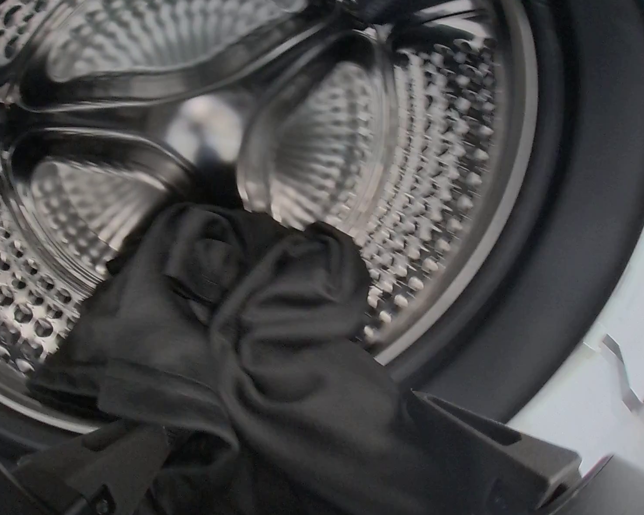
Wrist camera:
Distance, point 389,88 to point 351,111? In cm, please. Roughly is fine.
Close to 7 cm.
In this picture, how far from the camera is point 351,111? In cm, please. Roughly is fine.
About 28 cm.
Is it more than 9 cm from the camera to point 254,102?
yes
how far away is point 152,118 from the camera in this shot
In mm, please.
Somewhere near 160 mm.
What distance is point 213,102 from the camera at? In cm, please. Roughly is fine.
I'd say 18 cm.
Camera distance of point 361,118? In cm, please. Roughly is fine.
Looks like 29 cm.
